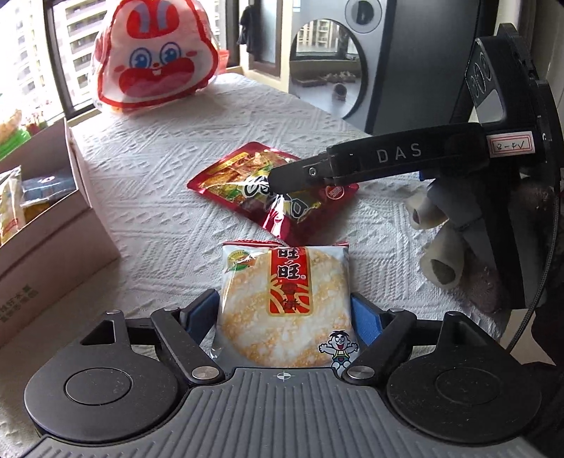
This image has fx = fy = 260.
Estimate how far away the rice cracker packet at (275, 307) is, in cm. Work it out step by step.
Actual size ≈ 6.6 cm
Edges: (220, 305), (349, 310)
Size in the image = √((349 − 220)² + (310 − 305)²) = 129 px
Depth = focal length × actual size / size in the image = 260 × 6.6 / 129 = 13.3 cm
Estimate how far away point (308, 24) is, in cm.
95.3
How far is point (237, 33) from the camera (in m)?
1.561
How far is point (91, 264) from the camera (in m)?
0.154
